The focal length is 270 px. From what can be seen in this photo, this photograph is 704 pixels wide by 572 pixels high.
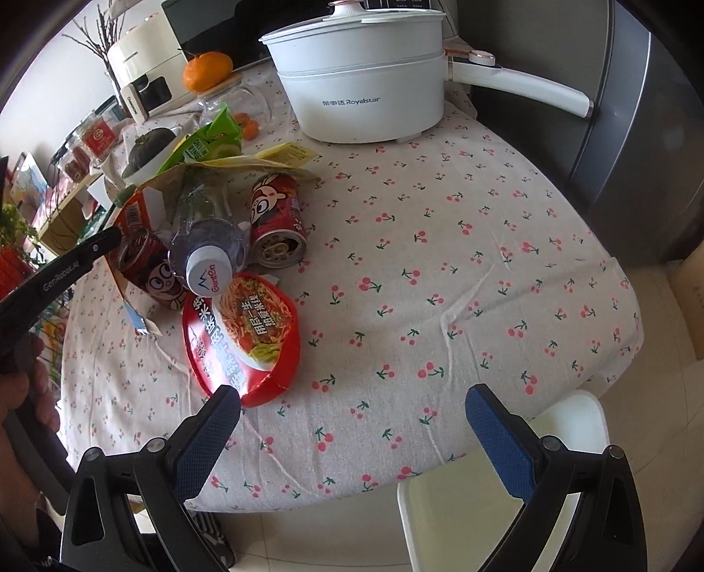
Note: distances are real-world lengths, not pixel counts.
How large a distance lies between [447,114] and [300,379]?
41.2 centimetres

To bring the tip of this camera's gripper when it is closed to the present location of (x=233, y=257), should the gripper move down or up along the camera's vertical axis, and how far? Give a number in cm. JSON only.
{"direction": "up", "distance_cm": 7.2}

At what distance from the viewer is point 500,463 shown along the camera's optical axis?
73 mm

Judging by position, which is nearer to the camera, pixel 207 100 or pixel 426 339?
pixel 426 339

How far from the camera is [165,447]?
0.06 meters

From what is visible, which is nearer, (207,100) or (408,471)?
(408,471)

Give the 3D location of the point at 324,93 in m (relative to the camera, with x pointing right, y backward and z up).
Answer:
(-0.032, -0.228, 0.239)

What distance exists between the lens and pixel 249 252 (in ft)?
0.73

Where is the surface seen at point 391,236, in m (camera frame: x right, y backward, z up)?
(0.034, -0.237, 0.065)

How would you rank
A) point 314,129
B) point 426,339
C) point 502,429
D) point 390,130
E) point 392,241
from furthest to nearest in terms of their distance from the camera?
point 314,129, point 390,130, point 392,241, point 426,339, point 502,429

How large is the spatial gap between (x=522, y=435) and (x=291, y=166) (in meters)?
0.29

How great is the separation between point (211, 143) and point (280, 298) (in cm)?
22.3

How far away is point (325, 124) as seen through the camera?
0.896 ft

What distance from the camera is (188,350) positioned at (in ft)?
0.67

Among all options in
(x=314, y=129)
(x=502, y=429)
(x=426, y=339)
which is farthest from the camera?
(x=314, y=129)

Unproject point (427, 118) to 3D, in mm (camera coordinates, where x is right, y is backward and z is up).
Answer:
(91, -269, 240)

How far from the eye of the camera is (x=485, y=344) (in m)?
0.18

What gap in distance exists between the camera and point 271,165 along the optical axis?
0.23 meters

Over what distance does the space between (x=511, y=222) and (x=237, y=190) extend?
33.1 centimetres

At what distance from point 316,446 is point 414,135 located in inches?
14.28

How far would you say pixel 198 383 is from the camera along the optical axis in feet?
0.68

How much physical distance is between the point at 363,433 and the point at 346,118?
1.042 feet

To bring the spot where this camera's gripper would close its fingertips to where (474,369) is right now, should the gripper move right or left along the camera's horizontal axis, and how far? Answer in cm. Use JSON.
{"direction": "right", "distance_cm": 8.5}

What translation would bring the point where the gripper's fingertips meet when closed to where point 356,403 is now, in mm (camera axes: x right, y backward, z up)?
(1, -53, -29)

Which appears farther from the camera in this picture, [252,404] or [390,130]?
[390,130]

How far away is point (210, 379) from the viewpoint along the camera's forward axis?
187 millimetres

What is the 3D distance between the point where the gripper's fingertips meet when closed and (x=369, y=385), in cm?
6.0
